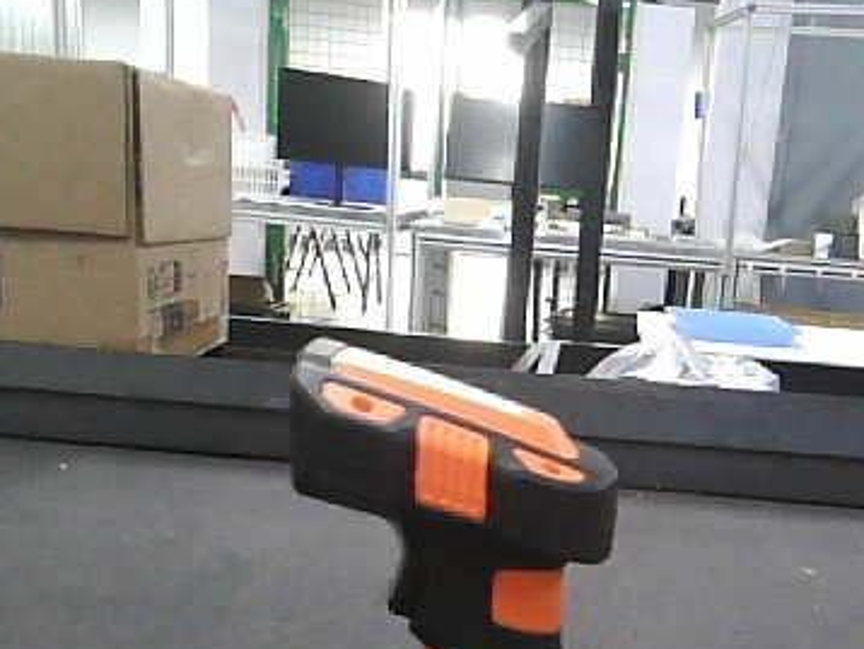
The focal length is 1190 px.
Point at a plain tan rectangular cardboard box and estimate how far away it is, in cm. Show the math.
Pixel: (76, 288)
Edges: (25, 338), (30, 232)
Size in the image = √((30 − 25)² + (338 − 232)²) = 106 px
Physical size ≈ 8.5 cm
Depth = focal length × physical size ÷ size in the image = 1190 × 8.5 ÷ 106 = 95.4 cm
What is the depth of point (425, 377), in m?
0.366
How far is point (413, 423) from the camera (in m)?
0.342
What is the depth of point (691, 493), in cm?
96.2
